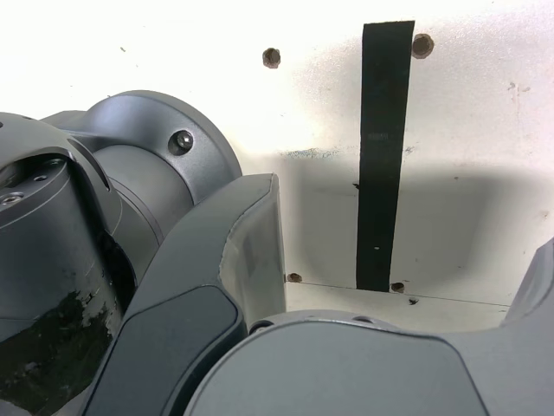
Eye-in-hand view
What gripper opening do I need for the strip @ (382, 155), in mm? Something like 19 millimetres.
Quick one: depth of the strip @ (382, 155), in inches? 6.5 inches or so.
